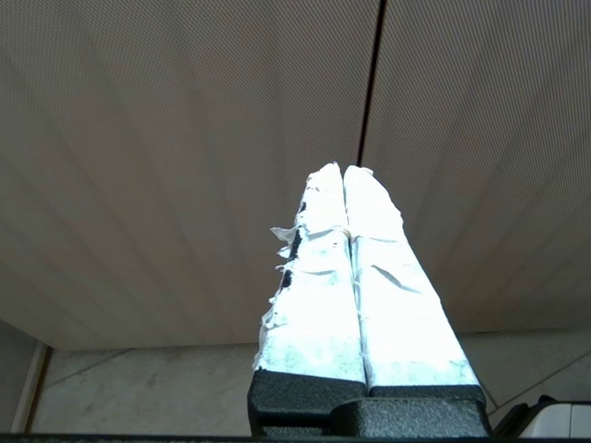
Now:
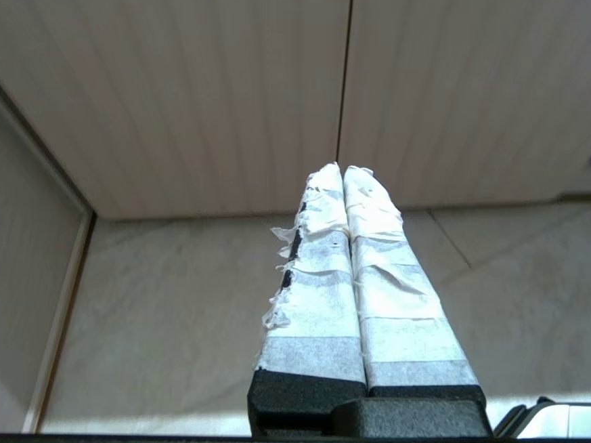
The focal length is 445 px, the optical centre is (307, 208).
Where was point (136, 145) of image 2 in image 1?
[85, 300]
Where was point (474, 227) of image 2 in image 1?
[501, 352]
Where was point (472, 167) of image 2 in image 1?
[504, 306]
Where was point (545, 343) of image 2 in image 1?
out of view
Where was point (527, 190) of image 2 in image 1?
[567, 319]
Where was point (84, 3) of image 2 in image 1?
out of view
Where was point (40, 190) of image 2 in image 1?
out of view
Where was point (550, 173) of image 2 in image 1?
out of view
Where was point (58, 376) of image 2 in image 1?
out of view
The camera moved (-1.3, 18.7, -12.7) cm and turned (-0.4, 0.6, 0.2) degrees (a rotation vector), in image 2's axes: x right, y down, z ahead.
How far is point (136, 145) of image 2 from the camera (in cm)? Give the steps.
Same point in image 1: (85, 300)
Lens distortion: small
Corrected for the turn = (85, 300) rotated by (0.4, -0.6, -0.2) degrees = (80, 298)
Parallax in y = 298 - 145 = 153 px
Pixels from centre = 298 - 208 = 90 px
Depth = (focal length × move down - pixels from centre × move ahead) / parallax = (445 × 18.7 - 90 × (-12.7)) / 153 = (8321.5 - (-1143)) / 153 = 9464.5 / 153 = 61.9 cm
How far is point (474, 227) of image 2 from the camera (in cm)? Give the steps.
Same point in image 1: (501, 352)
Lens distortion: small
Corrected for the turn = (501, 352) rotated by (0.4, -0.6, -0.2) degrees = (496, 347)
Parallax in y = 347 - 227 = 120 px
Pixels from centre = 347 - 208 = 139 px
Depth = (focal length × move down - pixels from centre × move ahead) / parallax = (445 × 18.7 - 139 × (-12.7)) / 120 = (8321.5 - (-1765.3)) / 120 = 10086.8 / 120 = 84.1 cm
